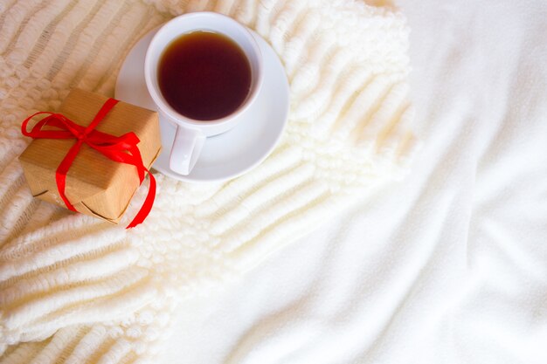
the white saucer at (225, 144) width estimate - 14.1 cm
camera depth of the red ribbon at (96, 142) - 55.3 cm
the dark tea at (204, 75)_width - 7.2 cm
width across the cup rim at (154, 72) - 9.0 cm
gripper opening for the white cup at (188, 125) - 9.1 cm
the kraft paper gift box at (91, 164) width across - 8.9 cm
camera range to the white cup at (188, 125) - 57.5 cm
